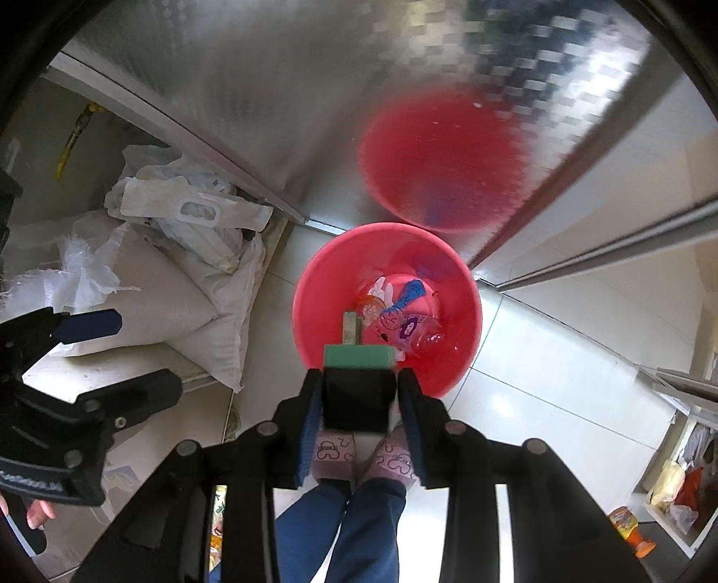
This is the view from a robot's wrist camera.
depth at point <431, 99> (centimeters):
8.7
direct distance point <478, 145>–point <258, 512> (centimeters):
15.6
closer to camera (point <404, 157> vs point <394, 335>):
point <404, 157>
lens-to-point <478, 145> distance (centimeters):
10.6
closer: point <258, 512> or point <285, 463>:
point <258, 512>
